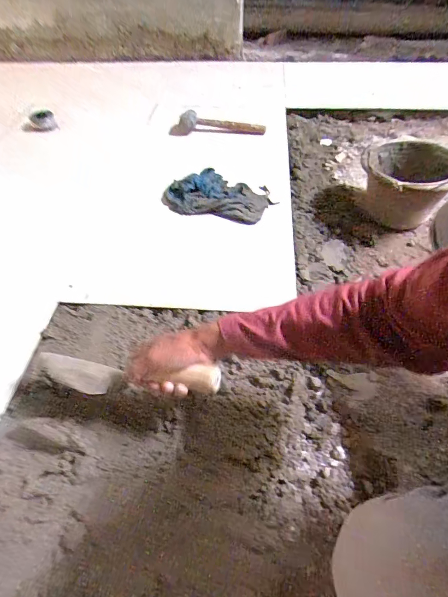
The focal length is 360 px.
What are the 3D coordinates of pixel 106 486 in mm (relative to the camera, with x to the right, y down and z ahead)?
(-172, 275, 522)

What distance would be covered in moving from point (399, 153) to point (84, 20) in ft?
5.812

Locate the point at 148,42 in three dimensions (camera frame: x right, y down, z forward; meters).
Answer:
(-0.385, -1.312, 1.832)

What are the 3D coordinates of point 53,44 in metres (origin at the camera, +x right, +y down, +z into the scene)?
(-0.955, -1.427, 2.006)

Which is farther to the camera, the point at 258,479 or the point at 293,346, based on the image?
the point at 258,479

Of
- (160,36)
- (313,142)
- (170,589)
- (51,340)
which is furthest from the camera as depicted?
(160,36)

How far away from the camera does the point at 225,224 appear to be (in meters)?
0.972

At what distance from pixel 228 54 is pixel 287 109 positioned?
0.714 meters

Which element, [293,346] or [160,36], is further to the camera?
[160,36]

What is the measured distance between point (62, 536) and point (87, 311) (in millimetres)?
396

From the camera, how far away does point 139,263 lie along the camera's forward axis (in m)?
1.122

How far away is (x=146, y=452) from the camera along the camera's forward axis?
54.8cm

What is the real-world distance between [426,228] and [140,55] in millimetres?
1789

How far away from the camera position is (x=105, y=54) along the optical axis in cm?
200.1

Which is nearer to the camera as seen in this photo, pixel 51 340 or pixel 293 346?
pixel 293 346

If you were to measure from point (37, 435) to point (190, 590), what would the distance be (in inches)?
11.87

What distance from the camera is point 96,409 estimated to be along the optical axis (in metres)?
0.588

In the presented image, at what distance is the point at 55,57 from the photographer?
6.799 ft

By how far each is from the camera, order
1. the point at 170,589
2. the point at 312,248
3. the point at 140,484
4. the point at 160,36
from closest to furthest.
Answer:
the point at 170,589
the point at 140,484
the point at 312,248
the point at 160,36

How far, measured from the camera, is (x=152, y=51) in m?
1.896

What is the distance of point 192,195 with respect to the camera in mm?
960

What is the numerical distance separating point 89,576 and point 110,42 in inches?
89.80

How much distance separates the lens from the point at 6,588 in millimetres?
448
